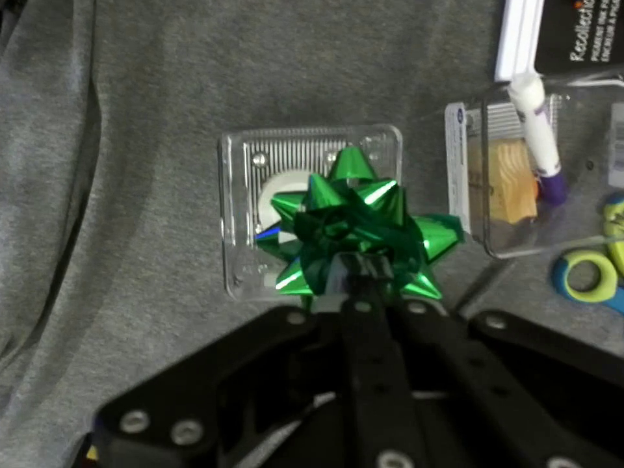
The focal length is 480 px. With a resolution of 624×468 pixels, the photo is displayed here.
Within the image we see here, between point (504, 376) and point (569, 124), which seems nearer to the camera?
point (504, 376)

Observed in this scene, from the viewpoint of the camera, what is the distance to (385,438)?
2.92 inches

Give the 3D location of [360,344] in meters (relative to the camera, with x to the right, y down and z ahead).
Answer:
(0.010, 0.024, 0.103)

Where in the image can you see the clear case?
(227, 247)

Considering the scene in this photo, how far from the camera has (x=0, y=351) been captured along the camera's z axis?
32.5cm

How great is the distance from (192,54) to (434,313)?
25.7cm

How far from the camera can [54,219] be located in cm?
30.4

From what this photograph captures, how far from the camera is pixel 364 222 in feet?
0.557

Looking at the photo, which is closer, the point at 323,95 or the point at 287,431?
the point at 287,431

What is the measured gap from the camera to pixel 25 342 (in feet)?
1.147

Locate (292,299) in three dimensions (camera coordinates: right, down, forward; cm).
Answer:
(-1.6, 5.0, 36.5)

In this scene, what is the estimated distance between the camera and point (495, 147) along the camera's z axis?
29.5 cm

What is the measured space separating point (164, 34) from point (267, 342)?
0.265 m

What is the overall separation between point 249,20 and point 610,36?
0.241 metres

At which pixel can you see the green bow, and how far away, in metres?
(355, 218), 0.171 metres

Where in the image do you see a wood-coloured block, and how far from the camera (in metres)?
[507,188], 0.304 metres

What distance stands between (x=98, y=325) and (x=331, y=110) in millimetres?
237

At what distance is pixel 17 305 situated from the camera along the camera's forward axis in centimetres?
31.2

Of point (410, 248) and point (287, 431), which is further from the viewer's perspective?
point (410, 248)

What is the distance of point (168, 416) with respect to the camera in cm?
8.5
